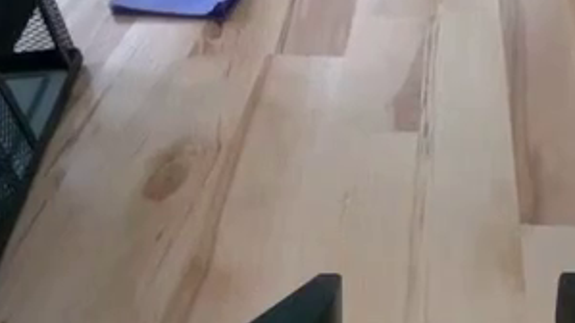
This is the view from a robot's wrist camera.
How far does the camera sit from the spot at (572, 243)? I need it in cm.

23.1 cm

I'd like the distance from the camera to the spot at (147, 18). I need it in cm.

40.6 cm

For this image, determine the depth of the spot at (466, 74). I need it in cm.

32.5 cm

